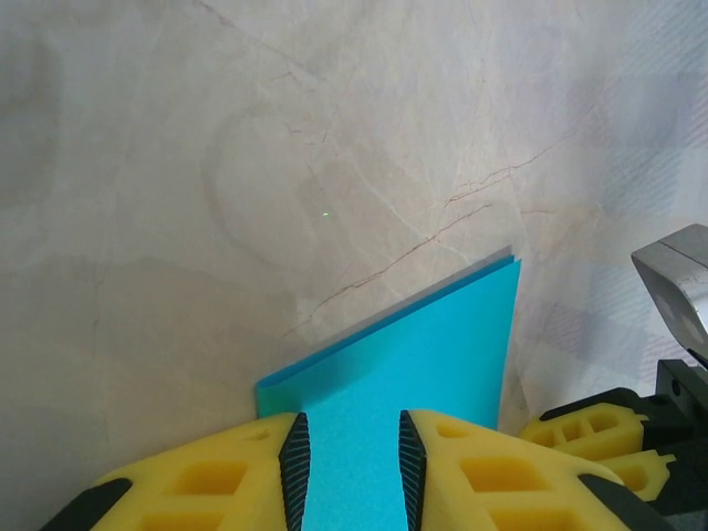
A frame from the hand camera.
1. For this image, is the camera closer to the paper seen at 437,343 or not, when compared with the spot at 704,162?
yes
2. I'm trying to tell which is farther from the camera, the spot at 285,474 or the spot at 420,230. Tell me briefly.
The spot at 420,230, I'd say.
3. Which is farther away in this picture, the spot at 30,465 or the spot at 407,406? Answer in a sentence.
The spot at 407,406 lies farther out.
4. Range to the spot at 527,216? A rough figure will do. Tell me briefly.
0.14 meters or so.
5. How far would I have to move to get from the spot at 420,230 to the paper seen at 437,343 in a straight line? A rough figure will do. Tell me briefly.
Just about 0.03 meters.
